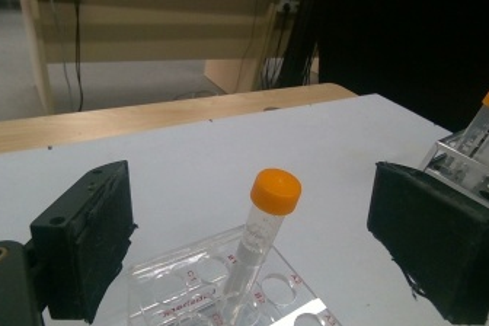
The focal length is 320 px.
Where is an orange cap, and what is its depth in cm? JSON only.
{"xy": [277, 187], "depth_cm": 13.7}
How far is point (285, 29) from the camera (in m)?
1.783
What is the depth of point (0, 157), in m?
0.302
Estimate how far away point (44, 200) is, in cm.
26.9
